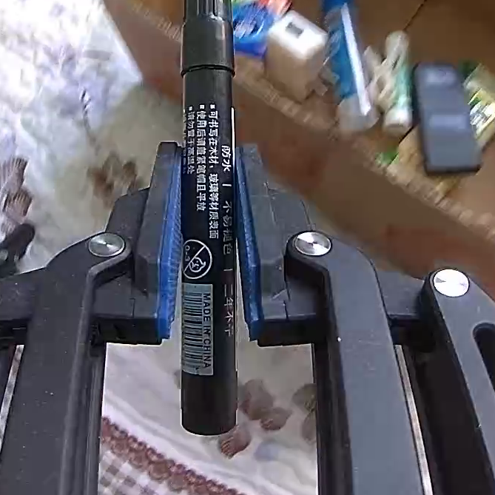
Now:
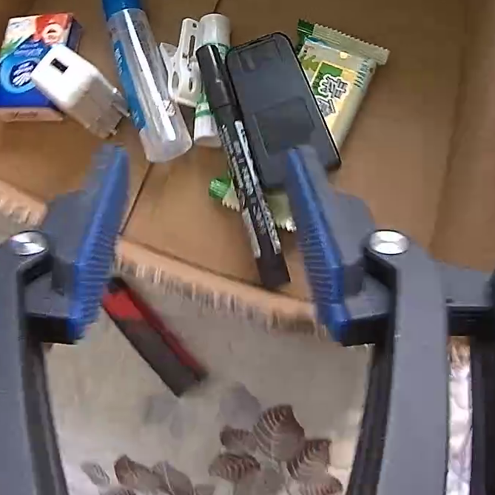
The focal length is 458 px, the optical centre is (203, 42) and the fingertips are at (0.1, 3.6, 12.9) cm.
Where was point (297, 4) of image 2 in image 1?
[464, 47]
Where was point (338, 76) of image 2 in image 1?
[484, 108]
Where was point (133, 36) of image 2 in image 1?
[349, 29]
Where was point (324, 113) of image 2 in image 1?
[473, 131]
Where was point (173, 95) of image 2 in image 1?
[369, 83]
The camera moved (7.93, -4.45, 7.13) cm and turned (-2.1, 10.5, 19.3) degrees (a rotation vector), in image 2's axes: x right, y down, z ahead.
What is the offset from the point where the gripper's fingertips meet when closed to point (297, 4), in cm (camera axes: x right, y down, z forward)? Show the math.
Same point in image 1: (464, 47)
Lens distortion: too large to triangulate
Depth by eye ≈ 30.1 cm
Right of the camera ≈ 6.3 cm
Down from the camera ≈ -2.6 cm
Offset = (right, down, depth) - fingertips = (6.3, -2.6, 30.1) - (0.1, 3.6, 12.9) = (6.2, -6.2, 17.2) cm
Between the fingers? no
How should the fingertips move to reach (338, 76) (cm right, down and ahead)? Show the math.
Same point in image 1: (484, 108)
Lens distortion: too large to triangulate
Depth by eye ≈ 25.1 cm
Right of the camera ≈ 7.7 cm
Down from the camera ≈ 1.9 cm
Offset = (right, down, depth) - fingertips = (7.7, 1.9, 25.1) - (0.1, 3.6, 12.9) = (7.6, -1.7, 12.2) cm
Between the fingers? no
